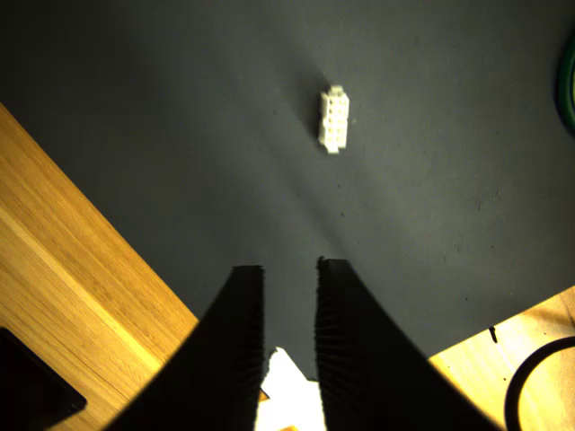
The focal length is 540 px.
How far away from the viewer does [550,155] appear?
0.283 meters

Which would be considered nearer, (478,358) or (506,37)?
(506,37)

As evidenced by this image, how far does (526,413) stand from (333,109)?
23.0 cm

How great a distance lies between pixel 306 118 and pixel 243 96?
0.106ft

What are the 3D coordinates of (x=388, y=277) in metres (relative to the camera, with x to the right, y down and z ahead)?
(0.056, 0.034, 0.301)

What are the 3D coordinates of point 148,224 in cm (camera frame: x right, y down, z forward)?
(-7.1, 0.5, 28.0)

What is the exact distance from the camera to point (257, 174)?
0.902 ft

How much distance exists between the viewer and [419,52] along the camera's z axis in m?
0.261

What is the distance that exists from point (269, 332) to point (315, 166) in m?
0.099

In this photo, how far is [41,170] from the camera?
0.264 m

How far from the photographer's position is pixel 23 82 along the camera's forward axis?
250 mm

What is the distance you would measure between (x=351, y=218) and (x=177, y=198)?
9.1 cm

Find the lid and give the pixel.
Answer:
[568,82]

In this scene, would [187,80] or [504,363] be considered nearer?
[187,80]

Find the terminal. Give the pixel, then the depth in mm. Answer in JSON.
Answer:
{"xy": [334, 119], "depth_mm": 261}

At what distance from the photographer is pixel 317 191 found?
281 millimetres

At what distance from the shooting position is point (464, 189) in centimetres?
28.7

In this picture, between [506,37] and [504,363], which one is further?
[504,363]

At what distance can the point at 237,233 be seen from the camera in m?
0.285
